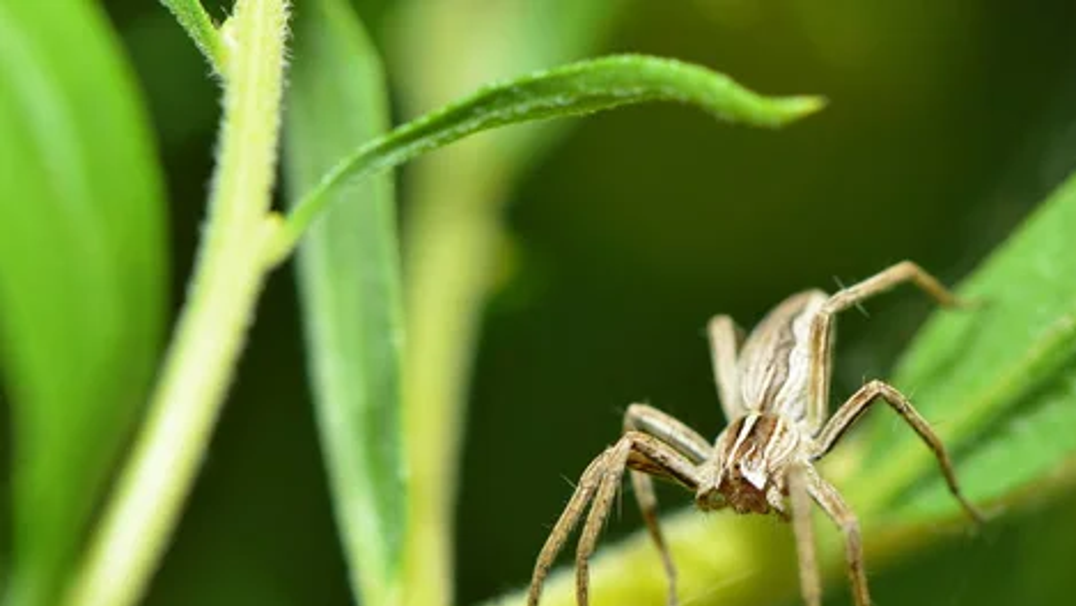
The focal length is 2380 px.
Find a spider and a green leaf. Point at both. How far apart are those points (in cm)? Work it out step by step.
Spider: pixel (751, 460), depth ≈ 12.3 cm
Green leaf: pixel (554, 102), depth ≈ 9.9 cm
Offset across the image ≈ 1.7 cm
Depth offset = 12.3 - 9.9 = 2.4 cm
Straight-line distance = √(offset across the image² + depth offset²) = √(1.7² + 2.4²) = 2.9 cm
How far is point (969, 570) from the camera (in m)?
0.140
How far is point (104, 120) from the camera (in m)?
0.106
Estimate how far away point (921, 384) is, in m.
0.117
